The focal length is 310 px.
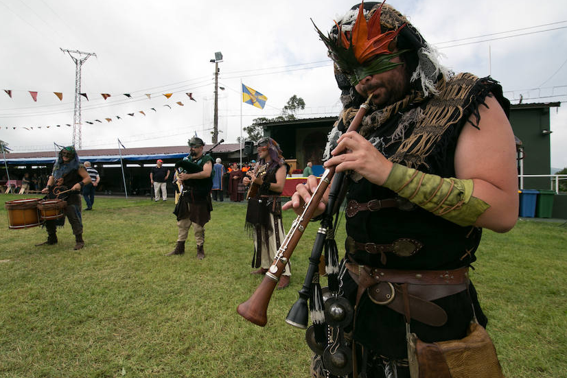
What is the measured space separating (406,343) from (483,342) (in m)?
0.26

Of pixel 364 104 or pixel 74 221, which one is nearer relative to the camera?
pixel 364 104

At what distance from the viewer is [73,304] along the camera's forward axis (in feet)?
13.1

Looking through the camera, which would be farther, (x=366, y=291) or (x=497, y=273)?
(x=497, y=273)

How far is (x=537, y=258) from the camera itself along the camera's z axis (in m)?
5.76

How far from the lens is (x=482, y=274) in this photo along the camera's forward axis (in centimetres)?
493

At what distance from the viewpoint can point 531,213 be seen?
10.6 m

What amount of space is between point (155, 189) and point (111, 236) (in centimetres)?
882

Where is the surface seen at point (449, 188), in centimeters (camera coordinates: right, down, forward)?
(53, 0, 97)

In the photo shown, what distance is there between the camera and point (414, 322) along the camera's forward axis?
44.9 inches

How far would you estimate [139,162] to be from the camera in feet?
77.0

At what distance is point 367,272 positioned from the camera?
4.17 ft

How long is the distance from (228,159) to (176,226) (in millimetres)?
11099

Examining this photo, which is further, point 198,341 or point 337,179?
point 198,341

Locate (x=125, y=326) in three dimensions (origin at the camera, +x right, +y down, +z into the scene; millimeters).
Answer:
(-1736, 1514, 3448)

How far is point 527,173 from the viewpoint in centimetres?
1347

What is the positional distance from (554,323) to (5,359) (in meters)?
5.55

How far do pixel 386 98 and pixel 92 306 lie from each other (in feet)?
14.1

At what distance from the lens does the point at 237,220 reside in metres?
10.3

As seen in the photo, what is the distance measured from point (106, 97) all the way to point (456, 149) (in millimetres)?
18541

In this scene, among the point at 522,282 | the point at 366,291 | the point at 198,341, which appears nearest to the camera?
the point at 366,291

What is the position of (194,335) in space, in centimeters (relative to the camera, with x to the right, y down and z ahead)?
(-93, 153, 325)

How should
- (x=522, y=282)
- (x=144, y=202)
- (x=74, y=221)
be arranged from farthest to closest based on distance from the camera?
(x=144, y=202) > (x=74, y=221) > (x=522, y=282)
